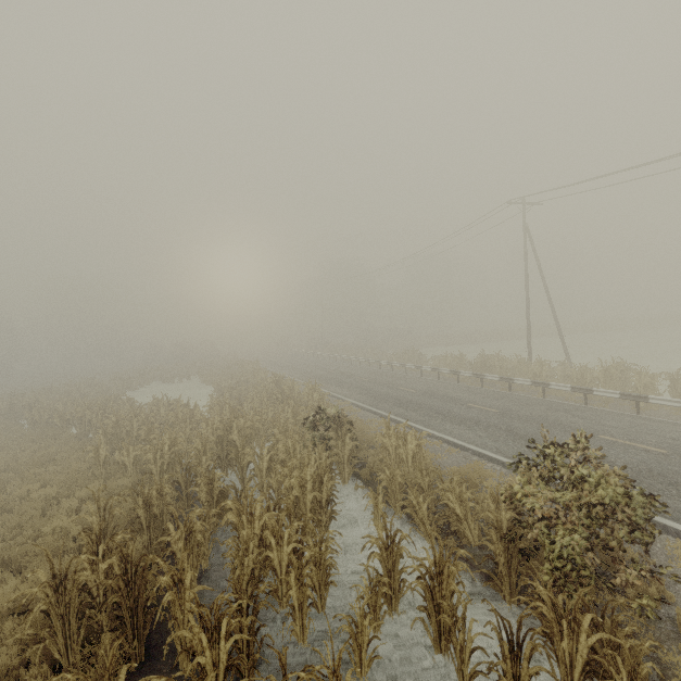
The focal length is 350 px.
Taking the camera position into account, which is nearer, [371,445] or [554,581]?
[554,581]

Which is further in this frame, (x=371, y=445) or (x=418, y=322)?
(x=418, y=322)

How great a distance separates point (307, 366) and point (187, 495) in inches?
1055

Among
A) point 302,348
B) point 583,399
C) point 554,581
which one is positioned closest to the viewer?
point 554,581

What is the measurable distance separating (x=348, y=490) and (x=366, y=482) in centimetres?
62

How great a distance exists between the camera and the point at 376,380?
996 inches

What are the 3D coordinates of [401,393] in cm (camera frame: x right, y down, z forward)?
(359, 315, 2046)

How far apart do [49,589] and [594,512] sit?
837 cm

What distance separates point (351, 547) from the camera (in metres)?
8.03

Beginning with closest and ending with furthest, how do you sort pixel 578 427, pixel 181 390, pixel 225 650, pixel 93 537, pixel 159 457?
1. pixel 225 650
2. pixel 93 537
3. pixel 159 457
4. pixel 578 427
5. pixel 181 390

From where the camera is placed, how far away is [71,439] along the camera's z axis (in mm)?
17468

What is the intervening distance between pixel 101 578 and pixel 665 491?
1189 cm

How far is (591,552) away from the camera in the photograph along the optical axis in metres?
5.33

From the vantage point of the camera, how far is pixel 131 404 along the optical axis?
2081 cm

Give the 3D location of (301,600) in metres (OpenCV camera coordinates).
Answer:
(-0.63, 4.18, 5.63)

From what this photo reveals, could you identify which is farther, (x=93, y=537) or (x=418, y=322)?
(x=418, y=322)

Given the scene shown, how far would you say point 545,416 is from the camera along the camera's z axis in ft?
46.2

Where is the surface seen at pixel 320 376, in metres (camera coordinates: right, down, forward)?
(-1.65, 3.09, 29.78)

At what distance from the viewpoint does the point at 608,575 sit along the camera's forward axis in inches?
221
